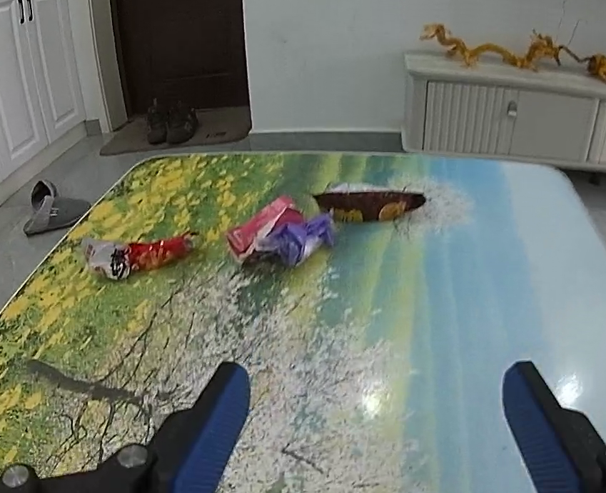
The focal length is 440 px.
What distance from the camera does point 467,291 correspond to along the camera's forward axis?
33.3cm

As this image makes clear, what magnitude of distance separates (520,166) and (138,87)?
2388 millimetres

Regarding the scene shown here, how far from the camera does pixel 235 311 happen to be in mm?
341

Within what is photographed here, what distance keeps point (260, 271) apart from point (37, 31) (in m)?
2.15

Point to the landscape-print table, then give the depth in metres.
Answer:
(455, 313), 0.314 metres

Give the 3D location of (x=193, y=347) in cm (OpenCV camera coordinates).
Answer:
(-8.2, 7.3, 31.1)

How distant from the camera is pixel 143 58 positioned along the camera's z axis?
224.0 cm

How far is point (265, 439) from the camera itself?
245 mm

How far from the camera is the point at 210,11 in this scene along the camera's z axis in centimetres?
202.9

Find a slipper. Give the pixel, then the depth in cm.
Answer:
(51,209), 142.0 cm

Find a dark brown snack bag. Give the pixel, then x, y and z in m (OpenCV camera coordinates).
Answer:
[369,206], at (0.063, -0.039, 0.414)

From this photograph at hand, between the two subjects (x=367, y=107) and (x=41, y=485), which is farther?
(x=367, y=107)

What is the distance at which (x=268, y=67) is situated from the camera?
5.191 feet

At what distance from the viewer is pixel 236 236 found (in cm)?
38.8

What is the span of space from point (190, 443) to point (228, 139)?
1.95 meters

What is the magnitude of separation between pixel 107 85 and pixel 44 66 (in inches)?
16.76

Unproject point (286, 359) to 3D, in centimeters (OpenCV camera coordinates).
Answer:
(-1.3, 7.7, 29.6)

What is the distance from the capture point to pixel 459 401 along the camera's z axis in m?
0.25

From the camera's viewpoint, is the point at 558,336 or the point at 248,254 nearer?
the point at 558,336

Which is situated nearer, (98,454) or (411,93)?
(98,454)
